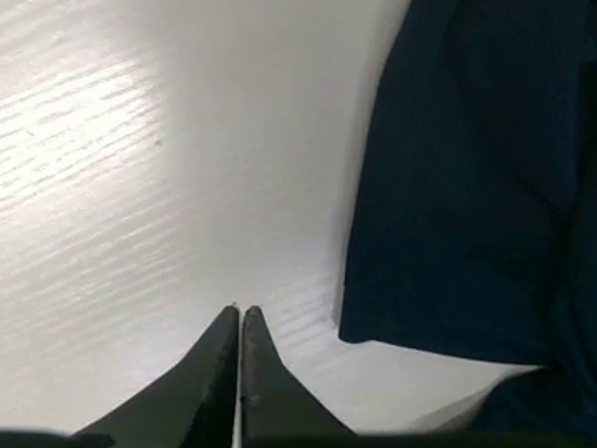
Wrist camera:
From the camera's viewpoint, is the point at column 120, row 158 closer in than the point at column 438, row 410? (yes/no)
yes
Could you estimate how far the point at column 206, row 125 is from the camera? I need it in cm.
19.5
Which would the camera see as farther away: the point at column 188, row 297 or the point at column 566, row 30?
point at column 188, row 297
Which sits further from the lens, the point at column 594, row 9 or the point at column 486, row 417?
point at column 486, row 417
Estimate the distance that separates the point at column 594, row 9 and the point at column 566, row 30. I need it in cm.
1.0
